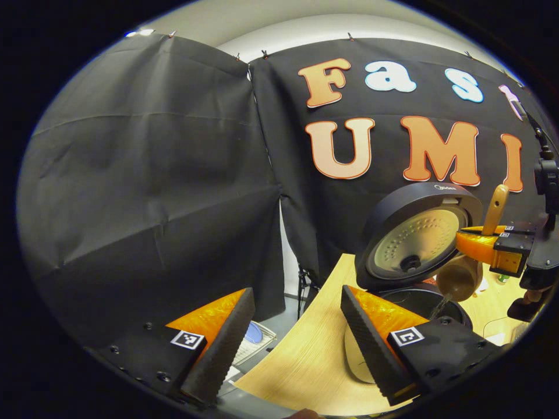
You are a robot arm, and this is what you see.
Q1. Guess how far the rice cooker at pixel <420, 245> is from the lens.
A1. 25 centimetres

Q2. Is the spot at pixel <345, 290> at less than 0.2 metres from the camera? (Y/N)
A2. Y

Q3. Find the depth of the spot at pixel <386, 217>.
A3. 21 centimetres

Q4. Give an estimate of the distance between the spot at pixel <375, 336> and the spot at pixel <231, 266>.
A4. 73 centimetres

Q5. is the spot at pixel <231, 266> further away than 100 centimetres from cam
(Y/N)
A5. N

